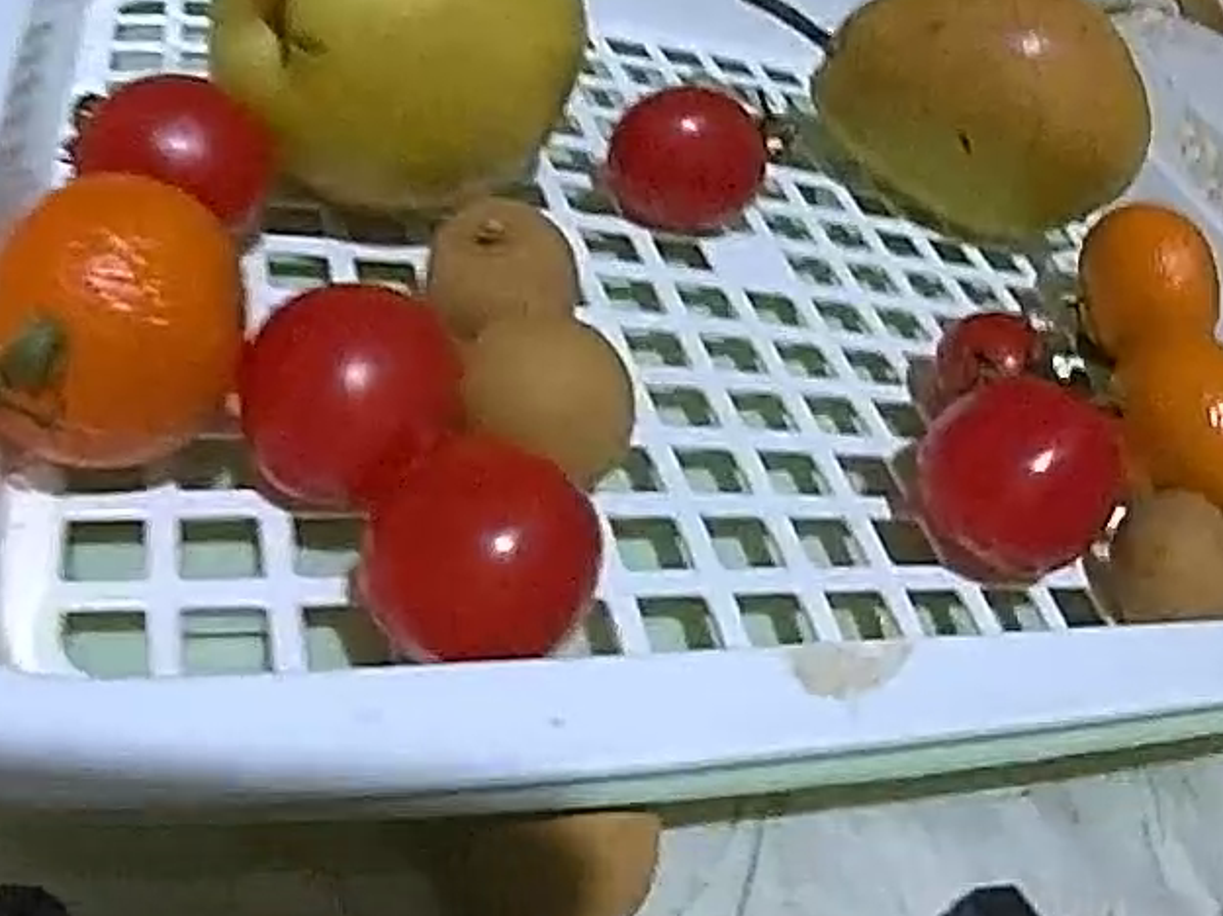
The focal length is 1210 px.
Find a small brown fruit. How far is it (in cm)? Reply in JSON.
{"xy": [562, 879], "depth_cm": 13.0}
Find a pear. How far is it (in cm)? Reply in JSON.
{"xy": [981, 104], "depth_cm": 23.8}
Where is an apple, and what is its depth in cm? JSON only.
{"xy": [394, 14], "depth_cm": 17.3}
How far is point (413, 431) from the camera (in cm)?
15.6
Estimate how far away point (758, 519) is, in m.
0.19
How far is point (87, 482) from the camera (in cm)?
16.2
